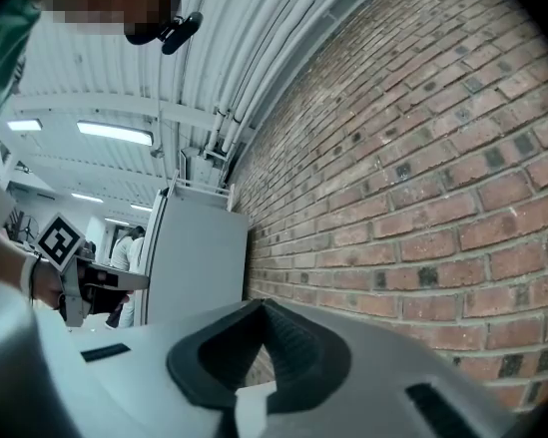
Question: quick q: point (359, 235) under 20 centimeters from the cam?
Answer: No

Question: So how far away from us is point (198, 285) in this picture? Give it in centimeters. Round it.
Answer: 67 centimeters

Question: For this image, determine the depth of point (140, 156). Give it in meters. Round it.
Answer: 2.16 meters

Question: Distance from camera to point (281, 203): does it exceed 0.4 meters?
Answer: Yes

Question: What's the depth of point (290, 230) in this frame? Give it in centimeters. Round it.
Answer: 64 centimeters

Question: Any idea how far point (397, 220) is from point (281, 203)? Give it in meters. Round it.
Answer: 0.53 meters

